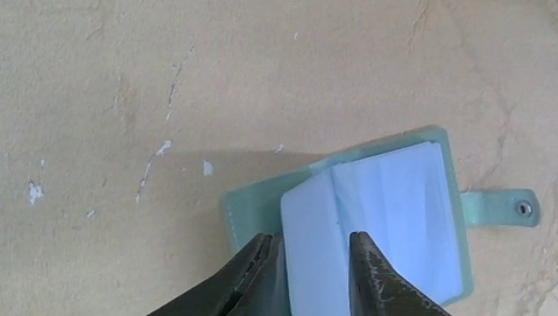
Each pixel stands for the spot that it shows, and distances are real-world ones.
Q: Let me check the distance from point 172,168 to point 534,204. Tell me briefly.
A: The Euclidean distance from point 172,168 to point 534,204 measures 22.8 cm.
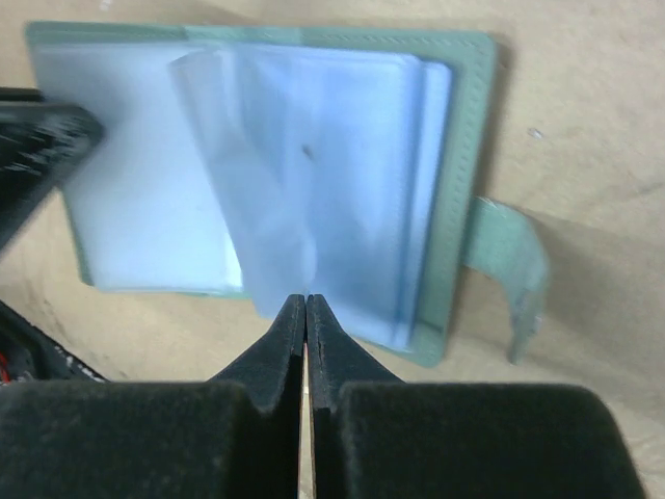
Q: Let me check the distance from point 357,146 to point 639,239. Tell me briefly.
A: The Euclidean distance from point 357,146 to point 639,239 measures 7.7 cm.
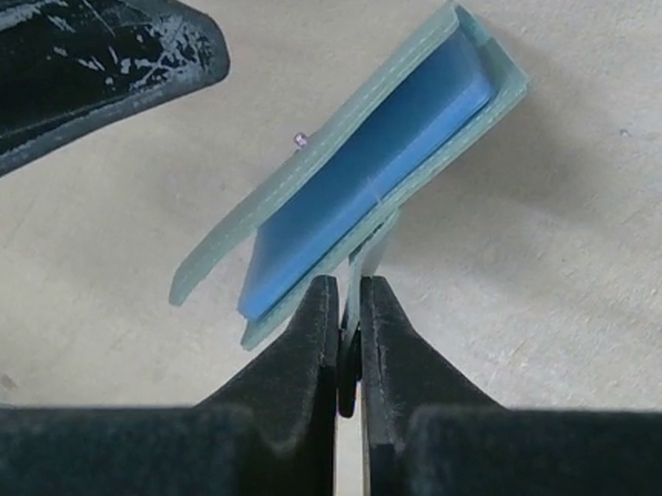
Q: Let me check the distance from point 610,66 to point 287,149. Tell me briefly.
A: The Euclidean distance from point 610,66 to point 287,149 measures 11.3 cm.
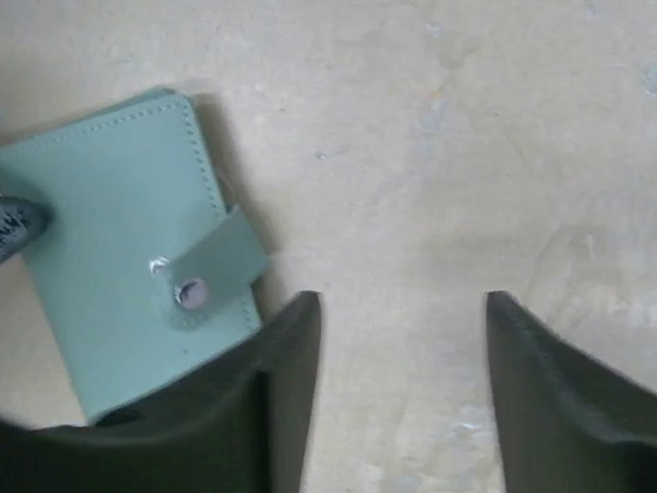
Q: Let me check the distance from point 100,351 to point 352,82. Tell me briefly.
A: The Euclidean distance from point 100,351 to point 352,82 measures 13.5 cm.
